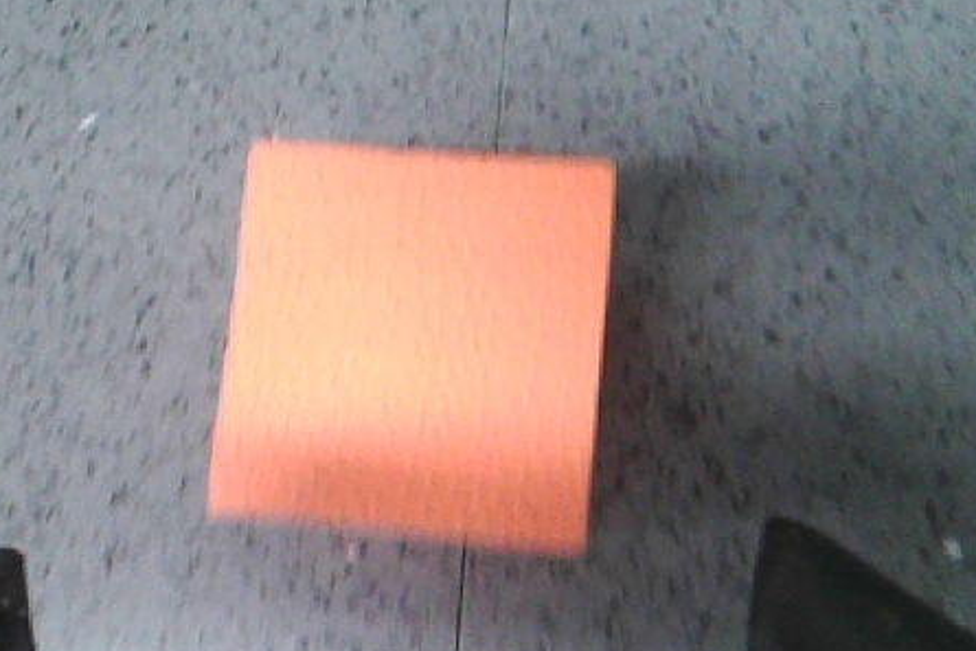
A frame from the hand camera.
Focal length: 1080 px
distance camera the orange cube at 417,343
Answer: 6.8 in
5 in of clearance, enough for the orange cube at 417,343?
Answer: Yes
